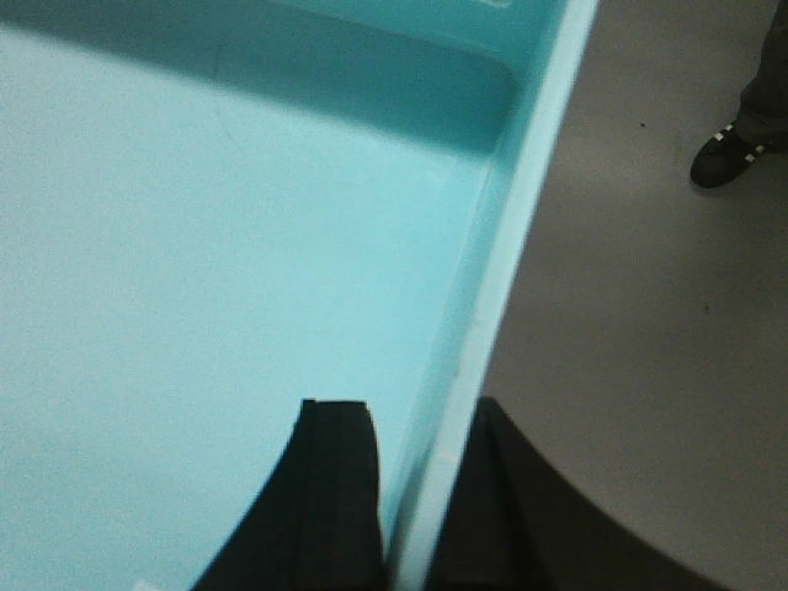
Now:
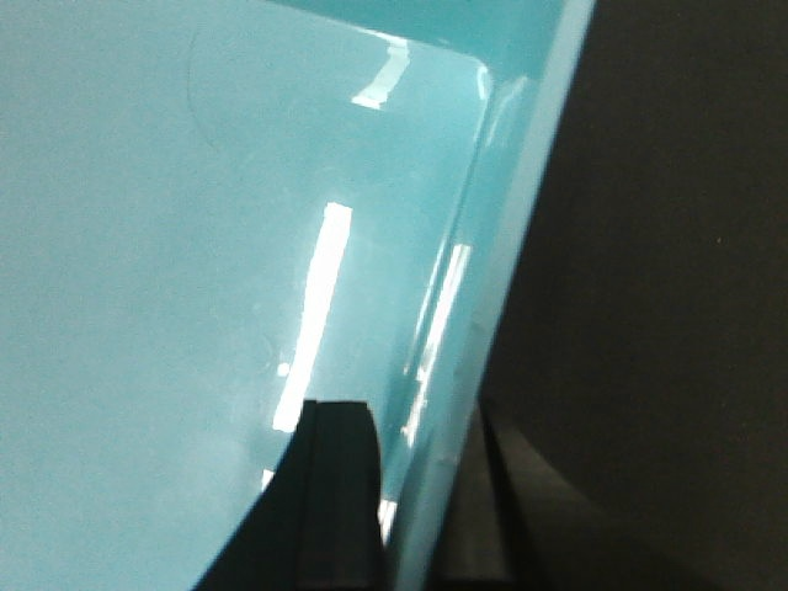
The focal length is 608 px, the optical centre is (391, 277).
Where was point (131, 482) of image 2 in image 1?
[139, 439]
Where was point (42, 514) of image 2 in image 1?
[57, 467]
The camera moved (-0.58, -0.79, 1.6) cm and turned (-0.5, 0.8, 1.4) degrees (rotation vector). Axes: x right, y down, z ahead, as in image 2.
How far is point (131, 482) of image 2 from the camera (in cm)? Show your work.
In image 1: (139, 439)
Lens distortion: small
Corrected for the turn = (139, 439) rotated by (0.5, -0.8, -1.4) degrees = (134, 440)
Shift in y = 440 - 482 = -42 px
Pixels from centre = 440 - 277 = 163 px
Depth = (focal length × move down - pixels from centre × move ahead) / shift = (608 × (-0.79) - 163 × 1.6) / (-42) = (-480.32 - 260.8) / (-42) = -741.12 / (-42) = 17.6 cm
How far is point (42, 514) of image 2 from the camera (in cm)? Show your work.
In image 1: (57, 467)
Lens distortion: small
Corrected for the turn = (57, 467) rotated by (0.5, -0.8, -1.4) degrees = (52, 471)
Shift in y = 471 - 514 = -43 px
Pixels from centre = 471 - 277 = 194 px
Depth = (focal length × move down - pixels from centre × move ahead) / shift = (608 × (-0.79) - 194 × 1.6) / (-43) = (-480.32 - 310.4) / (-43) = -790.72 / (-43) = 18.4 cm
